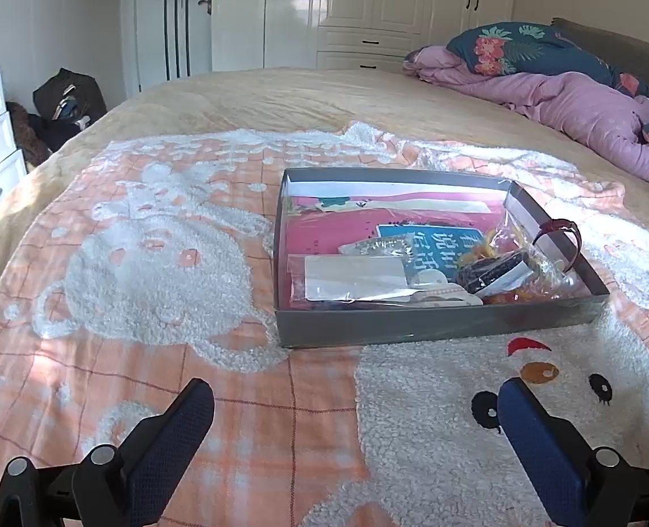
From the look of it, the blue card at pixel (439, 249) is 34.3 cm from the camera.
From the lens, the shallow grey box at pixel (428, 326) is about 24.5 cm away.
Looking through the camera, the pink quilt at pixel (581, 107) is about 86.6 cm away.
Ranking the surface at (473, 153) and the surface at (449, 37) by depth, the farther comes out as the surface at (449, 37).
The depth of the surface at (503, 362) is 23.9 cm.
Of the surface at (130, 85) and the surface at (99, 342), the shallower in depth is the surface at (99, 342).
The distance from the camera to the surface at (408, 108) is 91.2 cm.
